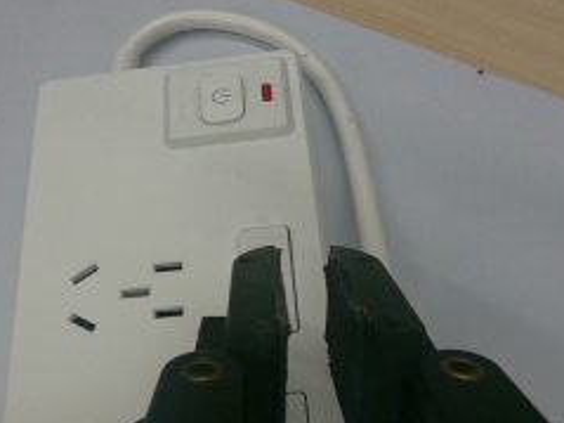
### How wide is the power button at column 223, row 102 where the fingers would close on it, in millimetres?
about 13 millimetres

